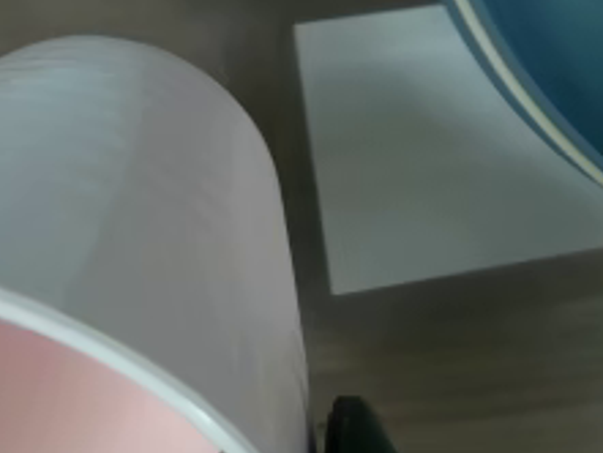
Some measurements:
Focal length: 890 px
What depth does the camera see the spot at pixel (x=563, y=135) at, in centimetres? Looks like 16cm.
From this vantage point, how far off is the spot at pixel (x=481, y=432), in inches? It's roughly 10in from the lens.
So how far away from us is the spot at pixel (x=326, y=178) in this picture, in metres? Close to 0.23m.
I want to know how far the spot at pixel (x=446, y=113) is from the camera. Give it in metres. It's 0.23m away.
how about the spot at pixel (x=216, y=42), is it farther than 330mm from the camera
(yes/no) No.
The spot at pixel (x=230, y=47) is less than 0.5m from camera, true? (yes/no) Yes.
